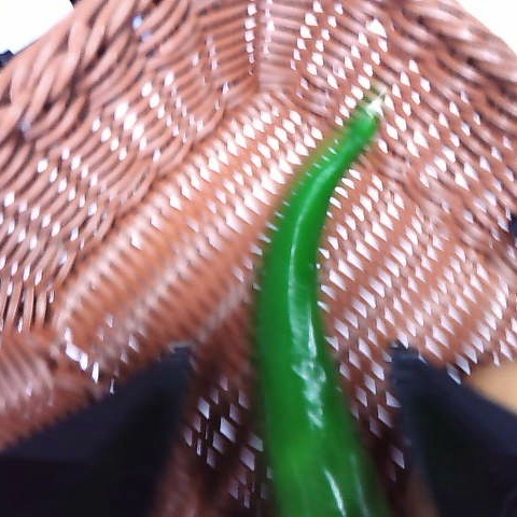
Where is the long shiny green cucumber at (298,365) left-right relative to the gripper fingers, and how far?
0.1 in to the right
Compute the up-down displacement of the long shiny green cucumber at (298,365) from the gripper's pointing axis in the gripper's own frame.
0.3 in down
what's the forward distance to the long shiny green cucumber at (298,365) from the fingertips along the tool axis
approximately 0.3 in
